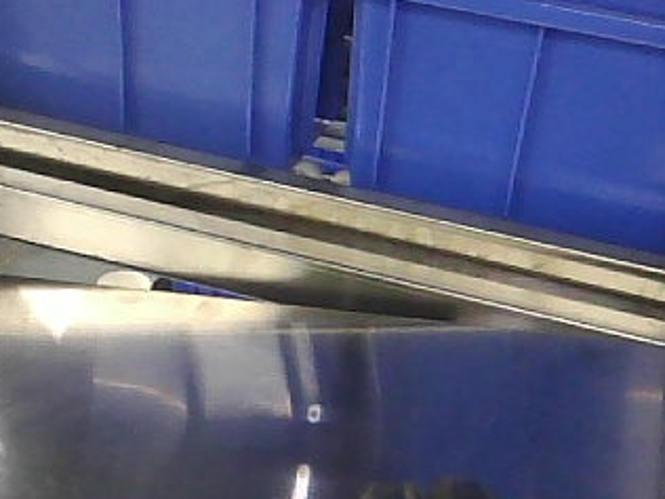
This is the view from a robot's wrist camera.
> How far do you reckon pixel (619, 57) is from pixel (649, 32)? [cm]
3.0 cm
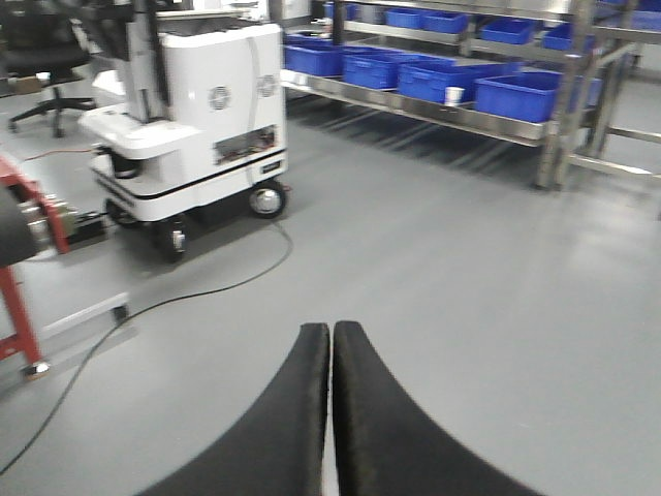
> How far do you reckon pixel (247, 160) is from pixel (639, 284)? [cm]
157.1 cm
